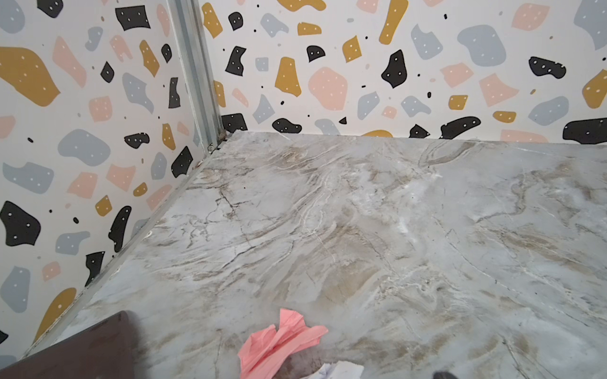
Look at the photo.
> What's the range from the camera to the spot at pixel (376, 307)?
24.7 cm.
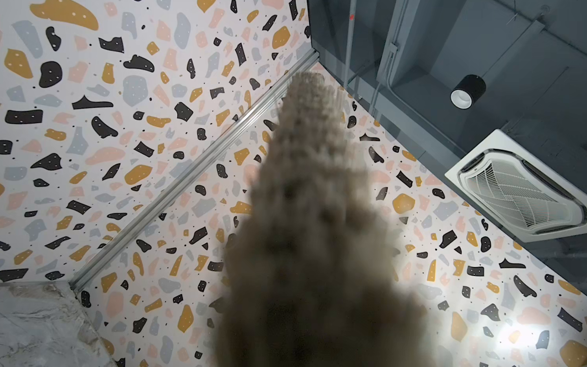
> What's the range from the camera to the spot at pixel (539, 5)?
178.9 cm.
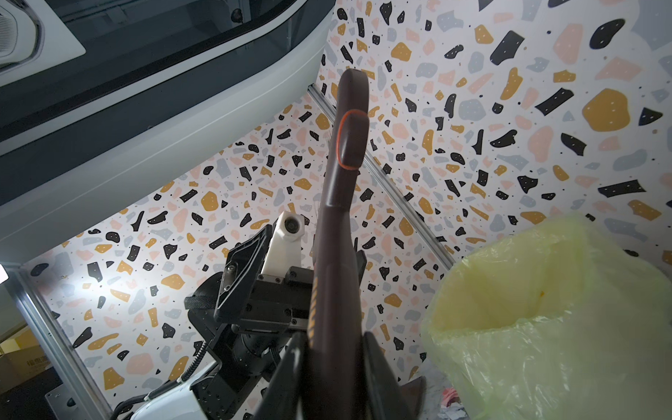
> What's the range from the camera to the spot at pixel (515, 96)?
48.6 cm.
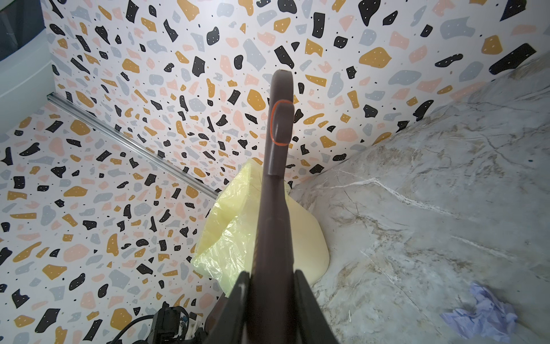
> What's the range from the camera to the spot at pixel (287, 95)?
13.6 cm.
